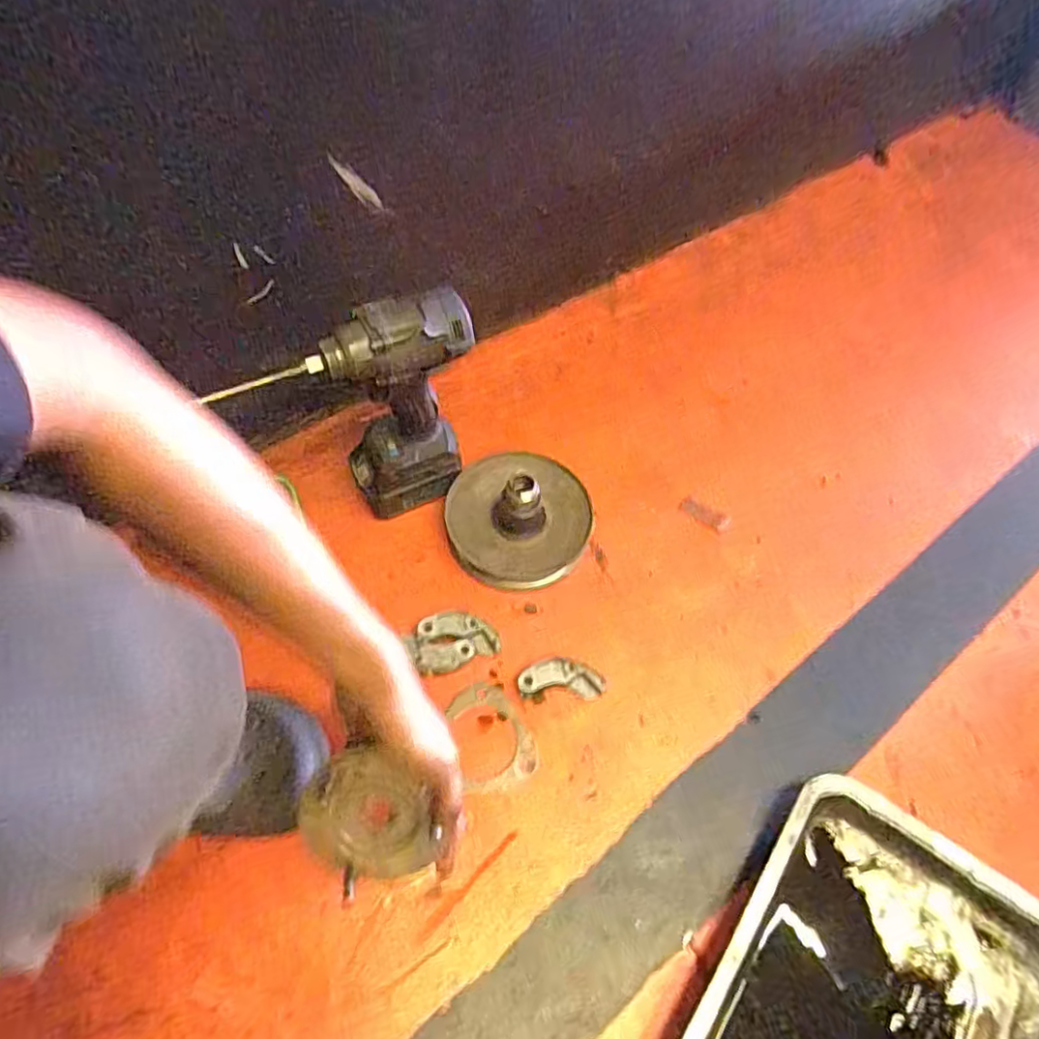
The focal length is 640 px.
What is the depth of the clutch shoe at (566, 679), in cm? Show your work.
Edges: (516, 678), (604, 680)
Real span across the line of sight ≈ 8.6 cm
Span in pixels = √((604 − 516)² + (680 − 678)²) = 88 px
Depth = focal length × real span ÷ span in pixels = 640 × 8.6 ÷ 88 = 62.5 cm
